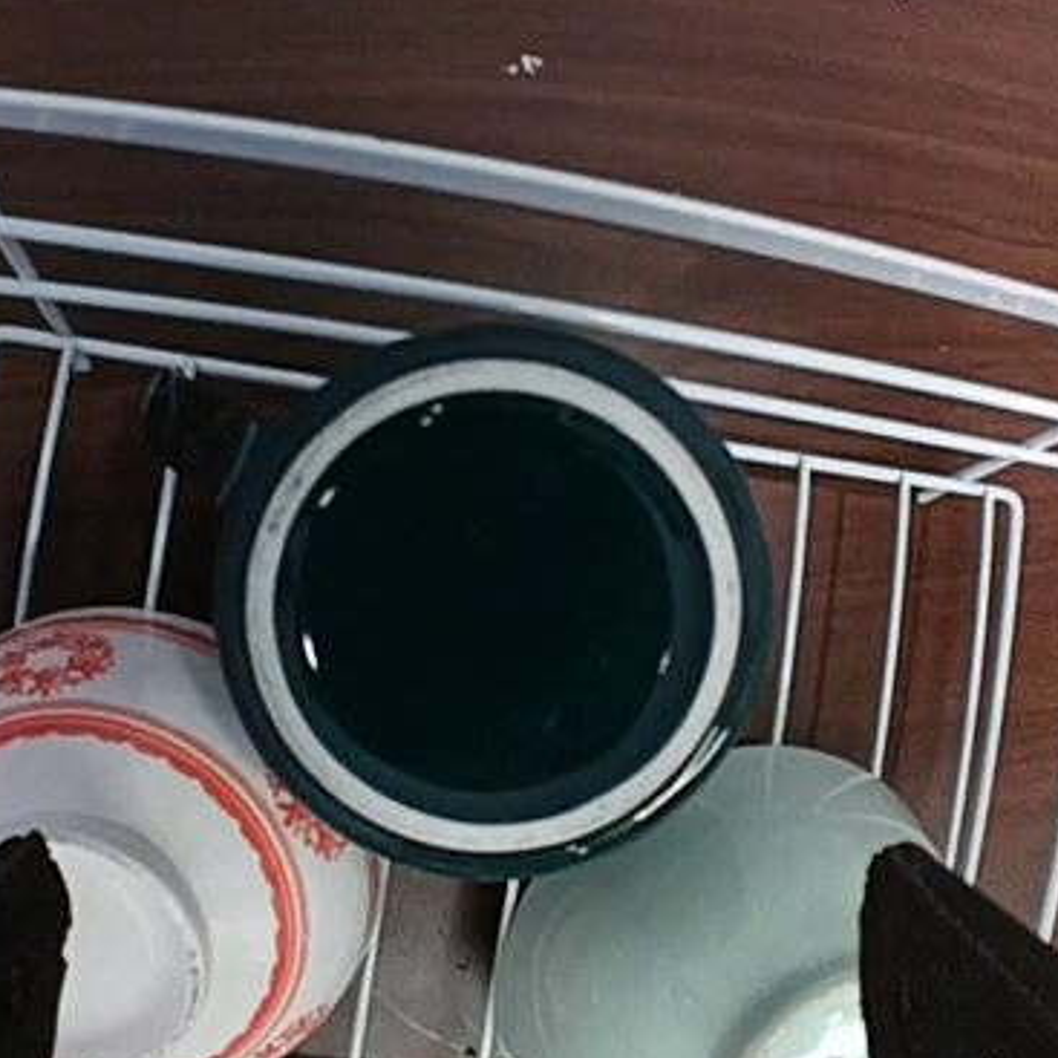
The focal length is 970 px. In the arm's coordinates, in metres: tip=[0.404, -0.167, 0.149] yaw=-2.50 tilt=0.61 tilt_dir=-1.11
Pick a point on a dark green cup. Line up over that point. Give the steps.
Dark green cup: at (485, 598)
Spot straight below the gripper: (432, 834)
Error right in the picture ≈ 0.007 m
Error up in the picture ≈ 0.033 m
Picture right, in the arm's axes = (cos(yaw), sin(yaw)) = (cos(-2.50), sin(-2.50)) = (-0.801, -0.598)
Picture up, in the arm's axes = (-sin(yaw), cos(yaw)) = (0.598, -0.801)
Move = error right * picture right + error up * picture up = 0.007 * (-0.801, -0.598) + 0.033 * (0.598, -0.801) = (0.014, -0.031) m
Target = tip + move = (0.404, -0.167) + (0.014, -0.031) = (0.418, -0.198) m
Distance to move = sqrt(0.014^2 + (-0.031)^2) = 0.034 m
Lined up to begin with (within 0.02 m)? 0.034 >= 0.02, so no
